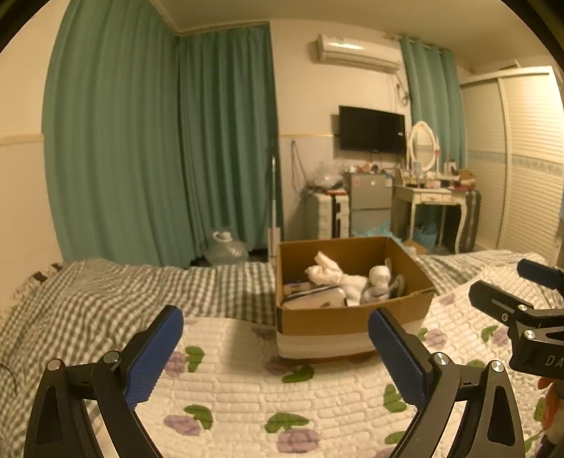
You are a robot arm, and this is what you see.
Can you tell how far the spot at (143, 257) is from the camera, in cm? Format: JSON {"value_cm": 116.8}
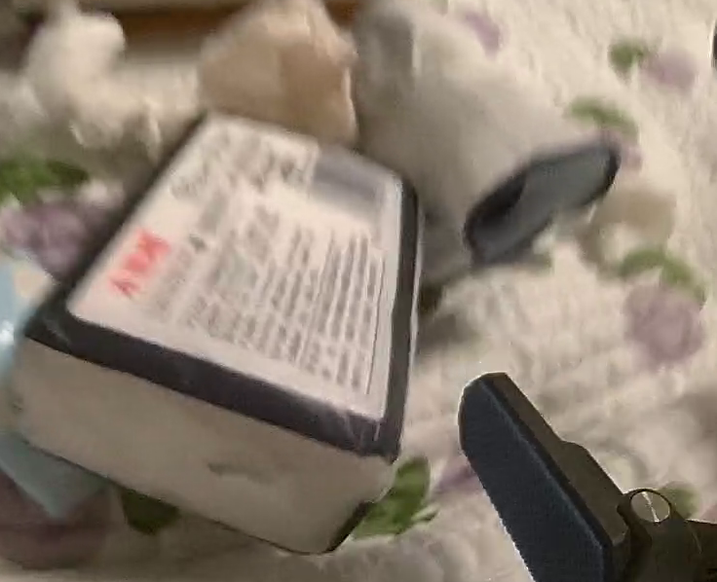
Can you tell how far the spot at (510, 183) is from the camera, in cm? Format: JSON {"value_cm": 17.8}
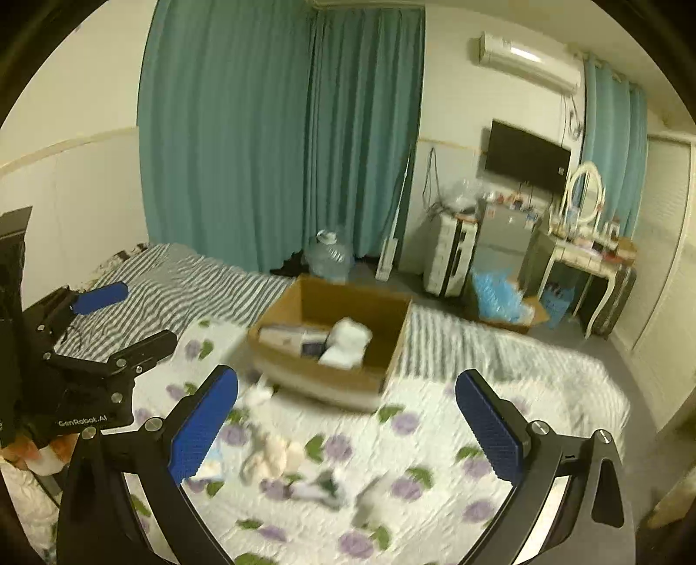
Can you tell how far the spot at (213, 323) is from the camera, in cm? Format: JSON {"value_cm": 50.0}
